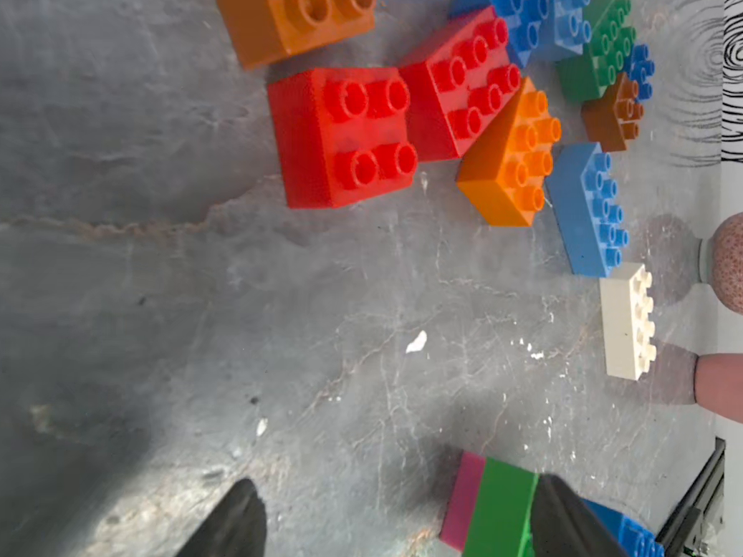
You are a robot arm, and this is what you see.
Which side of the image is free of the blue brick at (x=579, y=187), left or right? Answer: left
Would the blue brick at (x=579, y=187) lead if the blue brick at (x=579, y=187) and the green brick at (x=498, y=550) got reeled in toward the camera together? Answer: no
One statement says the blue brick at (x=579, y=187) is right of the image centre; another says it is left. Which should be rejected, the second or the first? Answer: the second
